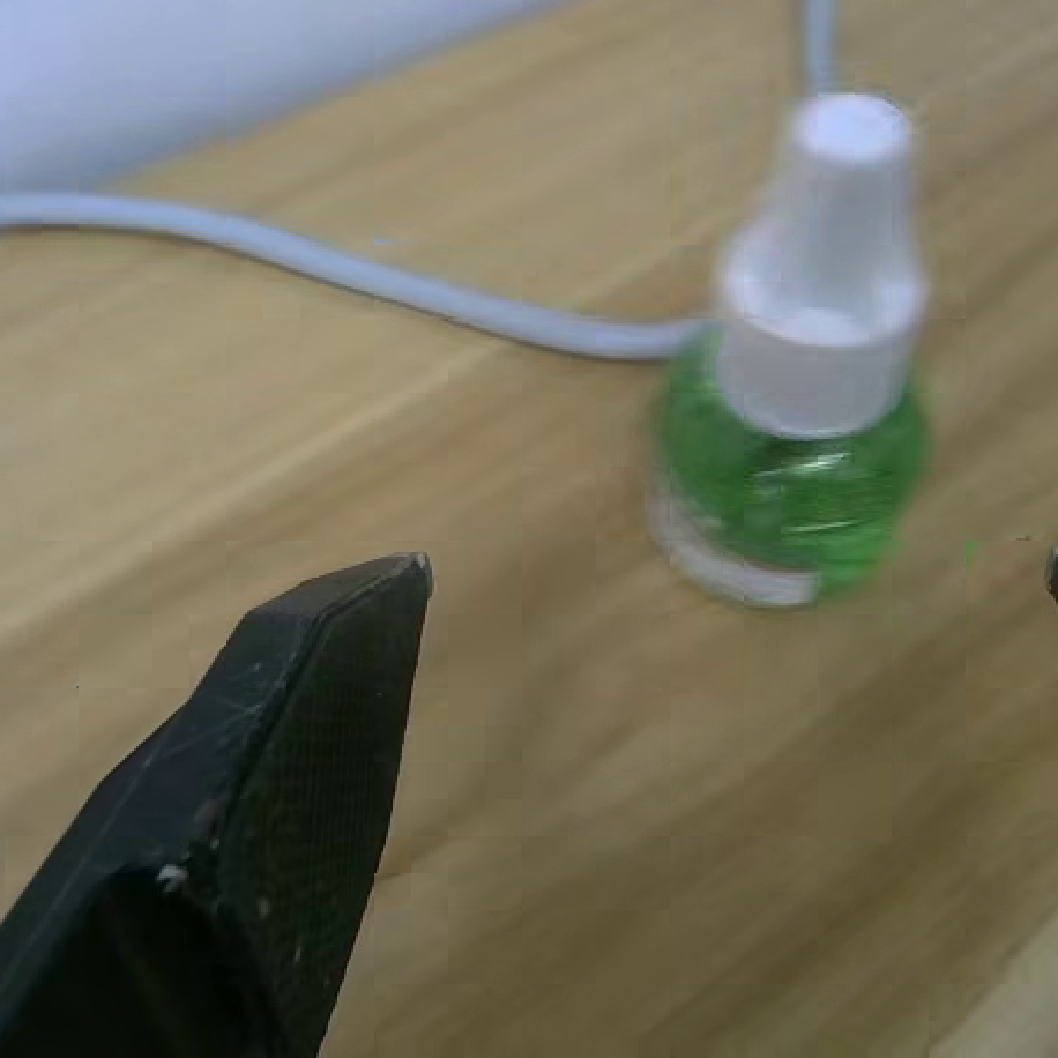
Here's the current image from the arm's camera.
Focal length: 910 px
**Looking at the white cap, how wide is it?**
2.5 centimeters

**I'm wondering how far the green bottle at <791, 428> is from the white cap at <821, 285>.**
2.3 centimeters

**How far from the camera would you say the white cap is?**
10.9 centimeters

**How far does the camera sit from the green bottle?**
12.5 centimeters

